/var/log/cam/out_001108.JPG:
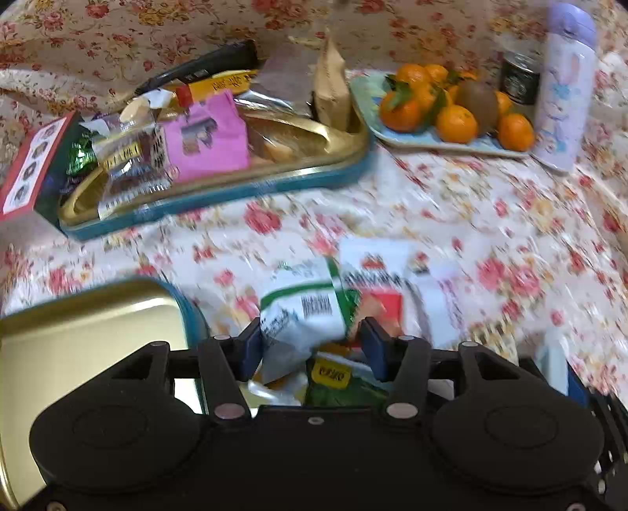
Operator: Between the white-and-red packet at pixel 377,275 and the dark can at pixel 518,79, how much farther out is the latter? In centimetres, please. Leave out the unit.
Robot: 4.6
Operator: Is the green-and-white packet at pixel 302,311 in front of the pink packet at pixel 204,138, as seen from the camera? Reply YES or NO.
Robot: YES.
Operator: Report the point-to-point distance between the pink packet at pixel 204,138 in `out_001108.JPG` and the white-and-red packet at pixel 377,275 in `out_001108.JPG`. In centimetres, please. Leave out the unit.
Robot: 16.4
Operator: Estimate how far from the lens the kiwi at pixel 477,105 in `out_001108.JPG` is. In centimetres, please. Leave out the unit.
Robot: 22.5
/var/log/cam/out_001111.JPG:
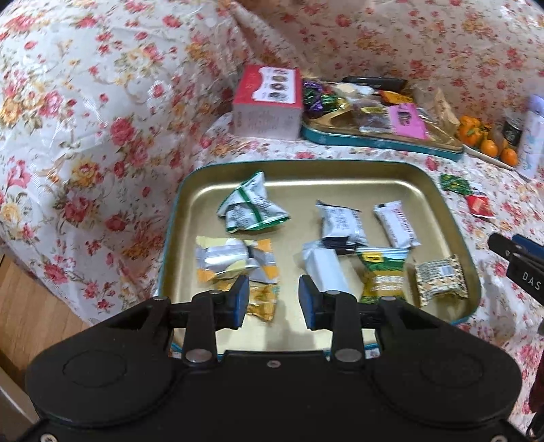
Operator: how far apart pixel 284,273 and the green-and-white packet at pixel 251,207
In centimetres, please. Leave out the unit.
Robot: 7.2
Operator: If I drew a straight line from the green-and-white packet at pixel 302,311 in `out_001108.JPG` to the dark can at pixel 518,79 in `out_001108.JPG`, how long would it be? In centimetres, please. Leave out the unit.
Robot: 33.7
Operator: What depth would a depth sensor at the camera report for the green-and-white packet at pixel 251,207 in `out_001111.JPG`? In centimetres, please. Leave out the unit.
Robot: 25.1
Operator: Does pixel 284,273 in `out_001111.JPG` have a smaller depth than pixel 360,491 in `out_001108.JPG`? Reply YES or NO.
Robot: NO.
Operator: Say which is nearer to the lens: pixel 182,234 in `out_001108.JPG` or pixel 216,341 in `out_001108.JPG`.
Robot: pixel 216,341 in `out_001108.JPG`
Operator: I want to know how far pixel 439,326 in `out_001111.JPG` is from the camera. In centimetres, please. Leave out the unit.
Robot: 6.6
